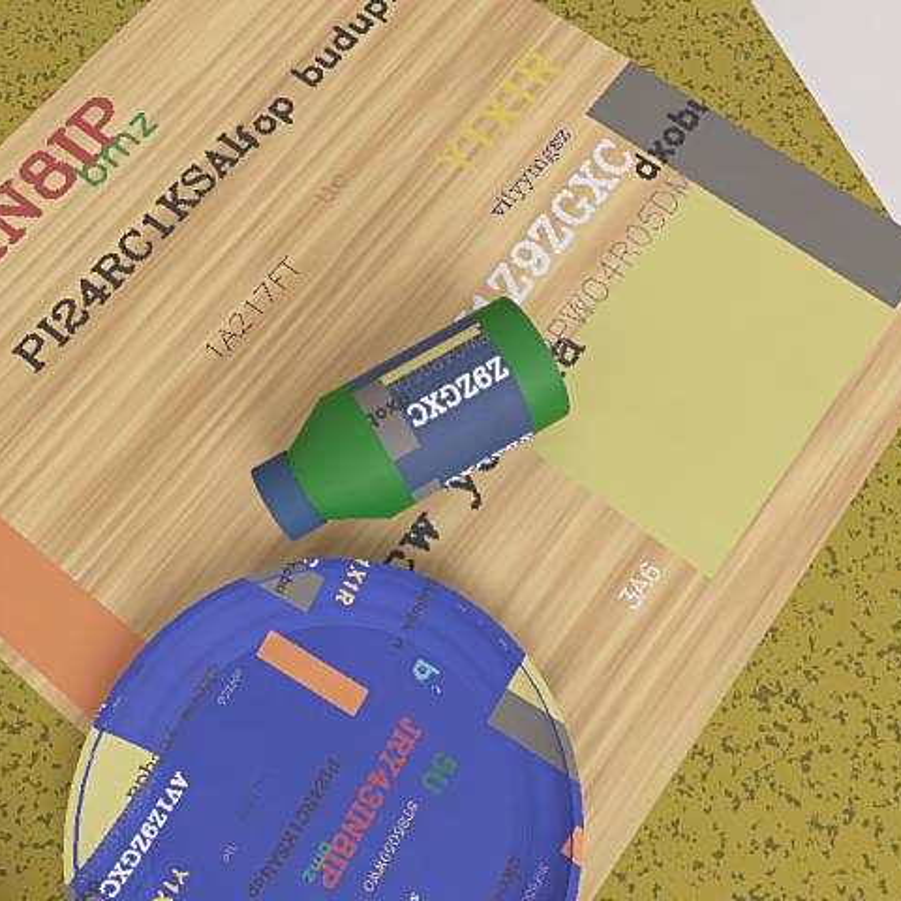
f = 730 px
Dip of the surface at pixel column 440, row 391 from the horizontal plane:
4 deg
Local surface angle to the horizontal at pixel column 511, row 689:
25 deg
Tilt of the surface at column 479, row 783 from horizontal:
0 deg
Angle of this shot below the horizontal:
76 deg
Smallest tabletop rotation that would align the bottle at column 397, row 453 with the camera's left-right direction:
30 deg
